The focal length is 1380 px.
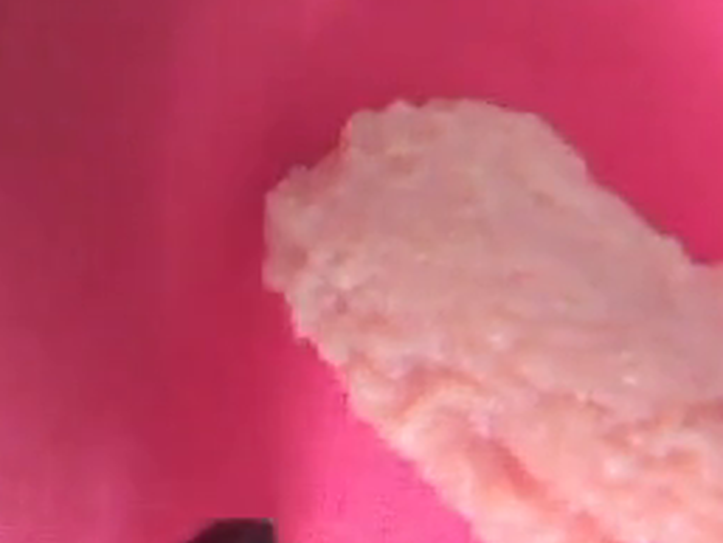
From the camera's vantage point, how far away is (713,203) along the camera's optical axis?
0.492 feet

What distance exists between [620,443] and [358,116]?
4.0 centimetres

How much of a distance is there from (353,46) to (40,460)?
4.9 centimetres

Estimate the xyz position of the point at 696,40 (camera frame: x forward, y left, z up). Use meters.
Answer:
(0.149, -0.037, 0.025)

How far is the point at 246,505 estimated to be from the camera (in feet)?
0.455

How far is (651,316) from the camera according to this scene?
12.5 cm

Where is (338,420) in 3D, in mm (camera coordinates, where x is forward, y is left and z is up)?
(141, 2, -15)

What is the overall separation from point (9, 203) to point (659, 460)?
0.064m

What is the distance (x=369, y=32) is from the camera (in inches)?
5.56

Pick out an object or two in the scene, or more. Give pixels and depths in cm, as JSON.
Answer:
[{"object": "red cloth", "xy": [18, 324], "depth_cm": 13.4}]

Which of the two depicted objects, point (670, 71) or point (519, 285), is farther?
point (670, 71)

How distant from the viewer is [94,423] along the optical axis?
0.135 m

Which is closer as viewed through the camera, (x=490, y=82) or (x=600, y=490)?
(x=600, y=490)

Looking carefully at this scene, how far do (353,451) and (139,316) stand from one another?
2.5cm

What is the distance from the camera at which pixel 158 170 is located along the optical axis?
5.40 inches

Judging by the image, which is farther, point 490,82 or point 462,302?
point 490,82

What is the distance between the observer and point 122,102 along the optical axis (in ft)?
0.447

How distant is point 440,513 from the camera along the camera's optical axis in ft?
0.471
